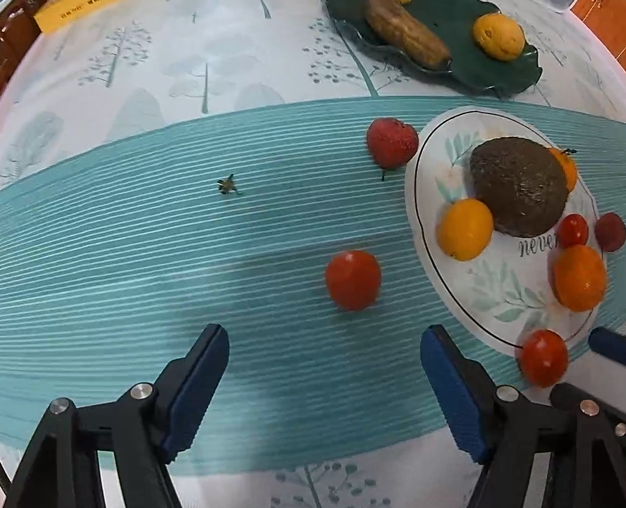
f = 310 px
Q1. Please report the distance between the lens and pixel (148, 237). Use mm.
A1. roughly 174mm

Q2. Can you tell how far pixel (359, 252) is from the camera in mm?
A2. roughly 154mm

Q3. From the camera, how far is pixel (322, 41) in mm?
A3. roughly 233mm

